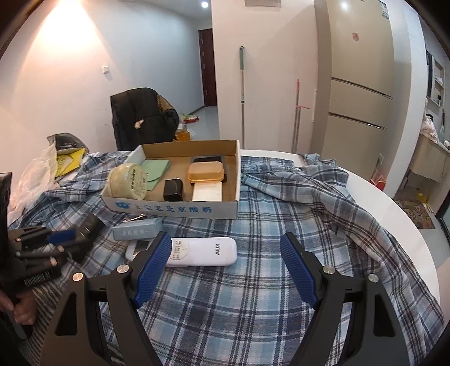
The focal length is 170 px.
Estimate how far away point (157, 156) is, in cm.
39.8
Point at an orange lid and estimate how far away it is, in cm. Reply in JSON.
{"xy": [205, 171], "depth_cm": 28.8}
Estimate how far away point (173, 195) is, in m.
0.258
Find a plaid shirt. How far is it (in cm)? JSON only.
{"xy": [242, 313], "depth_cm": 14.6}
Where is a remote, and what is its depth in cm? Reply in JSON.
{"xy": [189, 252], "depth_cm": 19.3}
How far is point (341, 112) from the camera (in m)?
0.874
